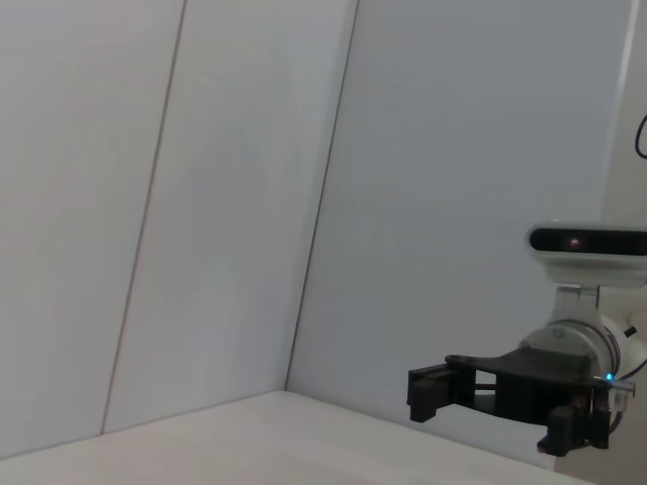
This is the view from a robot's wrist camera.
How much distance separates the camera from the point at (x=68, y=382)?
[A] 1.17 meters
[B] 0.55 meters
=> [B]
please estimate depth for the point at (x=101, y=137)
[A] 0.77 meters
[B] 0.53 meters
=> [B]
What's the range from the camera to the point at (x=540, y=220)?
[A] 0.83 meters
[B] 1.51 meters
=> [A]
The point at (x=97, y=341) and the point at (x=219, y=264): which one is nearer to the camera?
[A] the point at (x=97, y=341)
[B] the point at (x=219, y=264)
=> [A]
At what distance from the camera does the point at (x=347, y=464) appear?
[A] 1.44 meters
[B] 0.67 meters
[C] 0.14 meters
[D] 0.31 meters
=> [B]
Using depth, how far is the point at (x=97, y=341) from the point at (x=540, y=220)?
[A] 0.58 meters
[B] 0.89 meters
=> [A]
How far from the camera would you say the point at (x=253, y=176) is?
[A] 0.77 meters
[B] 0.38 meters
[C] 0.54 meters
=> [A]
